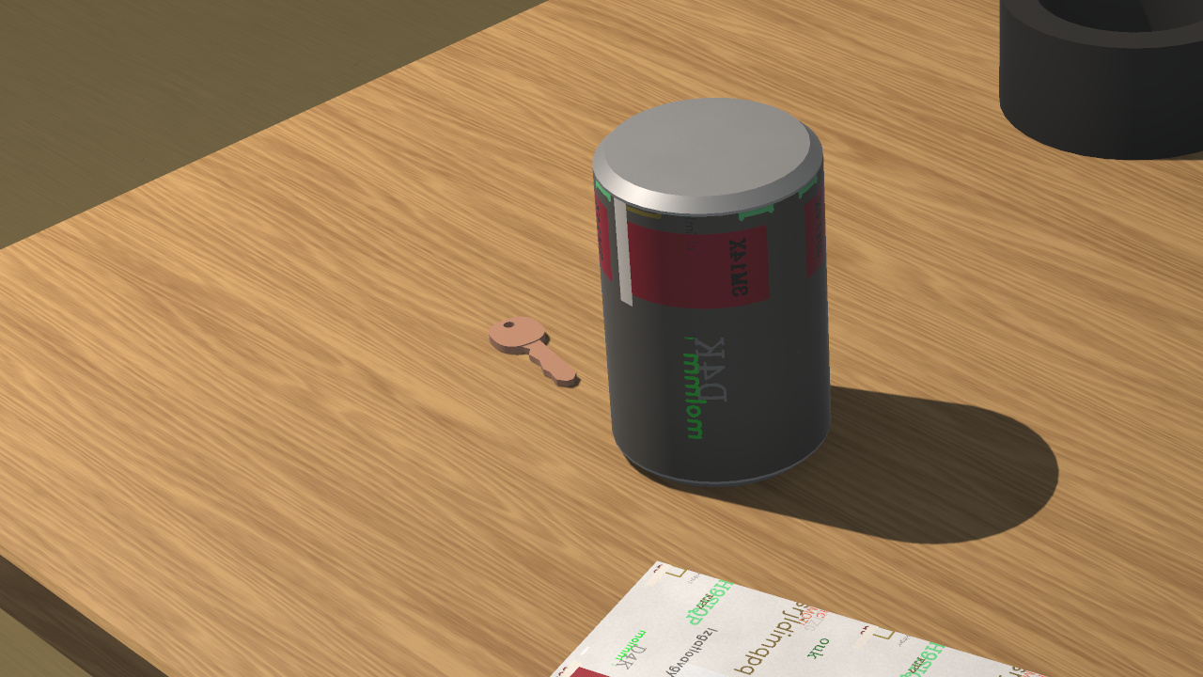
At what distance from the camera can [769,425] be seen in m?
0.990

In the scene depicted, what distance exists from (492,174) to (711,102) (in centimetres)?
21.3

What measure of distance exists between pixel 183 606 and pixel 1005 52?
419 mm

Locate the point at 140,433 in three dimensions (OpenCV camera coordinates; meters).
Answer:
(-0.160, 0.033, 1.053)

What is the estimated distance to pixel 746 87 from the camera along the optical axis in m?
1.244

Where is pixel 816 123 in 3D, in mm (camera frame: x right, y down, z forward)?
(86, -86, 1214)

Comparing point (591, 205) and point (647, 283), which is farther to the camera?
point (591, 205)

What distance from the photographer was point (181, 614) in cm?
96.3

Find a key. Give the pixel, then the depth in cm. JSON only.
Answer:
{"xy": [533, 344], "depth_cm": 108.1}

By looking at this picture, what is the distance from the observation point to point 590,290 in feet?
3.661

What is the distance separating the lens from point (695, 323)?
3.170ft

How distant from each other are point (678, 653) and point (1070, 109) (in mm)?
358

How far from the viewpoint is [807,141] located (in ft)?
3.187

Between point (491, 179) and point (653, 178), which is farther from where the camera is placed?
point (491, 179)

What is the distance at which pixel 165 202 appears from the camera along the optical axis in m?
1.193

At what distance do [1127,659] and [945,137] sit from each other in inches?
13.16

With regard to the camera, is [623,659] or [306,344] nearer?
[623,659]

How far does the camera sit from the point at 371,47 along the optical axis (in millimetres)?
2766
